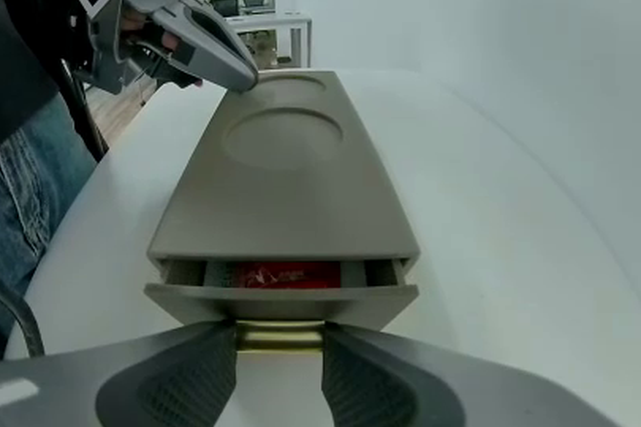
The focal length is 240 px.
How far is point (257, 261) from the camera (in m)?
0.100
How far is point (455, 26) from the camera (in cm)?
34.9
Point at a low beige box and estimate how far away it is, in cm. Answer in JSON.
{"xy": [284, 176], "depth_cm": 12.5}
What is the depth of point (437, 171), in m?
0.233
